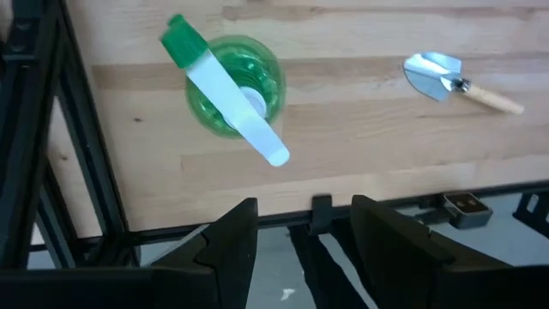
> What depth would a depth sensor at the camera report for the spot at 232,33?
The depth is 26.4 centimetres.
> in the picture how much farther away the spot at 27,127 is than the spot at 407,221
Roughly 8.4 centimetres.
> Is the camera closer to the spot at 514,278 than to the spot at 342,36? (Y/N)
Y
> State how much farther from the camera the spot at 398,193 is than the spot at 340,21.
It's 10.0 centimetres farther away.
